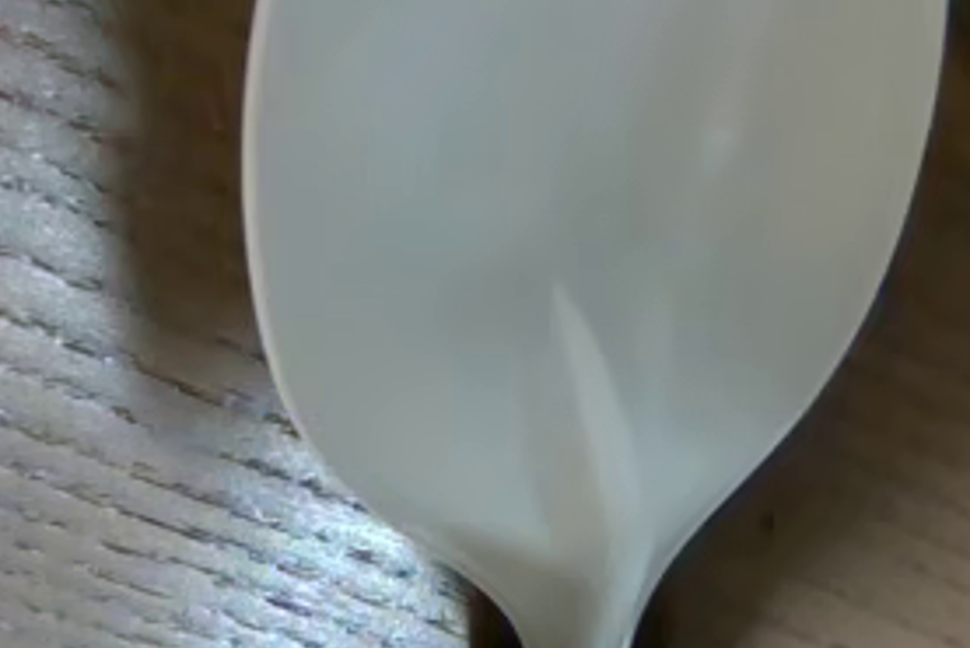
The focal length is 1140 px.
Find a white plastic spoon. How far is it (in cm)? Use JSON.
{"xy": [593, 71], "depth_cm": 6.8}
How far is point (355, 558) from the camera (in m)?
0.088
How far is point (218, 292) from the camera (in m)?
0.076
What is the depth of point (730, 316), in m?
0.076
